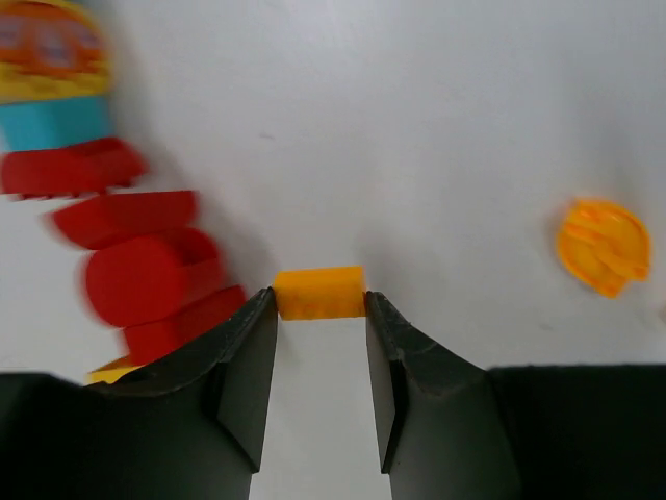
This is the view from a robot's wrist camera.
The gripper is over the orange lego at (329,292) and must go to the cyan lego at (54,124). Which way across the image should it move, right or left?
left
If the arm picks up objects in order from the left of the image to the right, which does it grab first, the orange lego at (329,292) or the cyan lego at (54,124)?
the cyan lego
